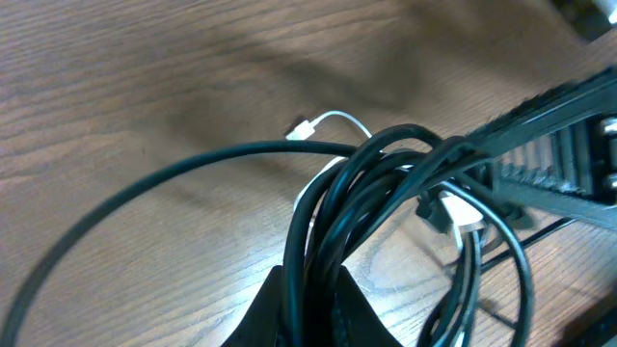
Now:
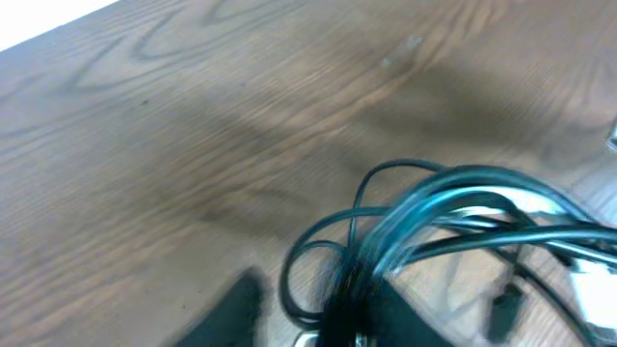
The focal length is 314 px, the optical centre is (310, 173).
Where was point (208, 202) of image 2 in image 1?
[223, 69]
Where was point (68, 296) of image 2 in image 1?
[56, 137]
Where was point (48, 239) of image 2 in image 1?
[32, 68]
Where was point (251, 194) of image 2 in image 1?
[273, 71]
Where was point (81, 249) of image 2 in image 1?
[71, 88]
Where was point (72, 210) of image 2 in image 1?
[62, 41]
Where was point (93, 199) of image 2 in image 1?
[88, 33]
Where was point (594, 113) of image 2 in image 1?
out of view
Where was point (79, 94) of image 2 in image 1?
out of view
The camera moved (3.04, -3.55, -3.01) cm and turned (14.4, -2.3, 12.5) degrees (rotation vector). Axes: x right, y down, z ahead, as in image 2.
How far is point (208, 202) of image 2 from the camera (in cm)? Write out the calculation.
Same point in image 1: (223, 69)
Lens distortion: small
Corrected for the turn = (223, 69) rotated by (-14.4, 2.3, -12.5) degrees = (229, 170)
Disparity in y = 170 − 202 = -32 px
Pixels from centre = 170 − 173 = -3 px
Depth = (focal length × move down − pixels from centre × move ahead) ÷ disparity = (314 × (-3.55) − (-3) × (-3.01)) ÷ (-32) = (-1114.7 − 9.03) ÷ (-32) = -1123.73 ÷ (-32) = 35.1 cm
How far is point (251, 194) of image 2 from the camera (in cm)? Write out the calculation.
Same point in image 1: (273, 71)
Lens distortion: small
Corrected for the turn = (273, 71) rotated by (-14.4, 2.3, -12.5) degrees = (275, 161)
Disparity in y = 161 − 194 = -33 px
Pixels from centre = 161 − 173 = -12 px
Depth = (focal length × move down − pixels from centre × move ahead) ÷ disparity = (314 × (-3.55) − (-12) × (-3.01)) ÷ (-33) = (-1114.7 − 36.12) ÷ (-33) = -1150.82 ÷ (-33) = 34.9 cm
